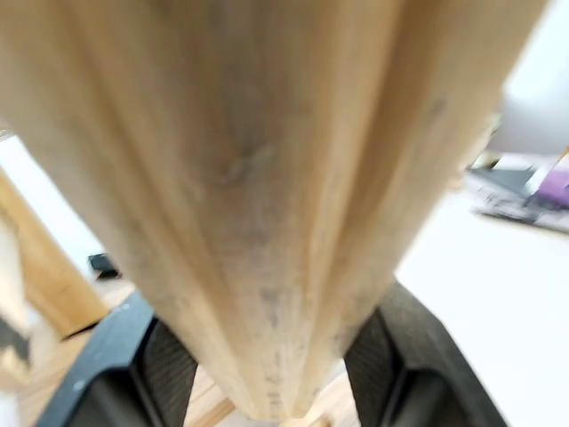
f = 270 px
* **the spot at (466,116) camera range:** 0.039 metres
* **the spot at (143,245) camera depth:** 0.050 metres
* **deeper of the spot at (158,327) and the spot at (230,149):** the spot at (158,327)
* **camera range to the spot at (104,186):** 0.042 metres
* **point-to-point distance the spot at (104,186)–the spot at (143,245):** 0.012 metres
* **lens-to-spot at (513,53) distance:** 0.036 metres
